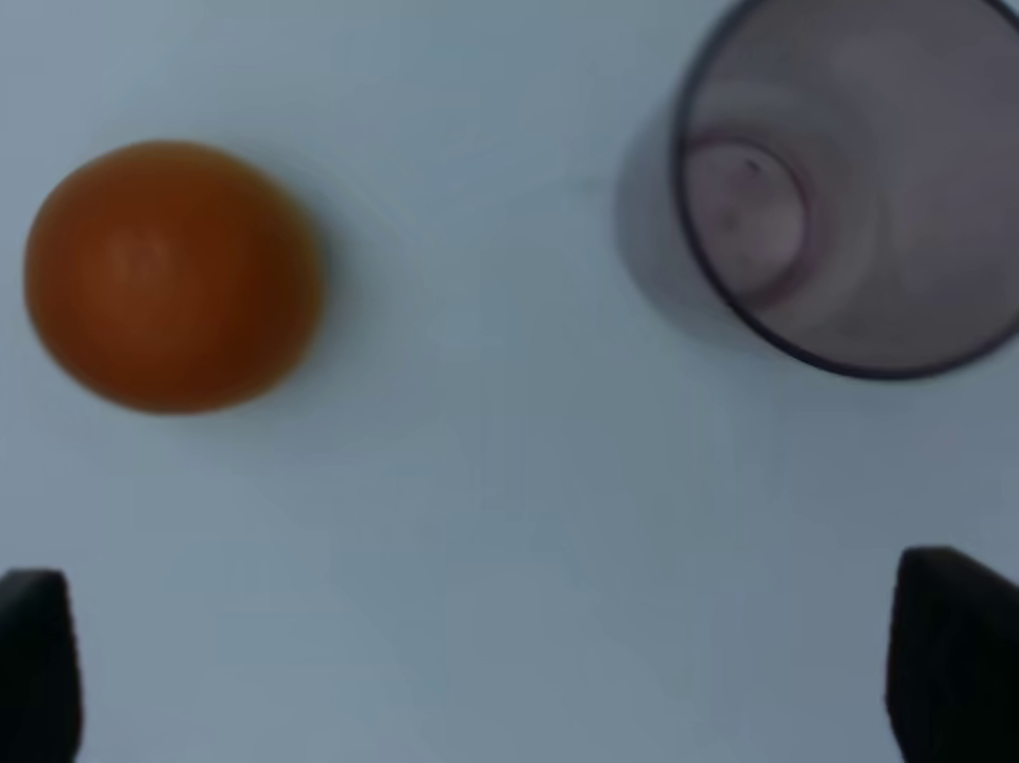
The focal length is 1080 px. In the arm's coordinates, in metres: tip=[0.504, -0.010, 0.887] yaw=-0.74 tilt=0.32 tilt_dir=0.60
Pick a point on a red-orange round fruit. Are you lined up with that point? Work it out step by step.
Red-orange round fruit: pixel (172, 265)
Spot straight below the gripper: (411, 407)
Error right in the picture: about -0.052 m
Error up in the picture: about 0.039 m
Picture right, in the arm's axes = (cos(yaw), sin(yaw)) = (cos(-0.74), sin(-0.74)) = (0.738, -0.674)
Picture up, in the arm's axes = (-sin(yaw), cos(yaw)) = (0.674, 0.738)
Move = error right * picture right + error up * picture up = -0.052 * (0.738, -0.674) + 0.039 * (0.674, 0.738) = (-0.012, 0.064) m
New position = tip + move = (0.504, -0.010) + (-0.012, 0.064) = (0.492, 0.054) m
Distance to move = sqrt((-0.012)^2 + 0.064^2) = 0.065 m
Lined up (within 0.02 m)? 0.065 >= 0.02, so no
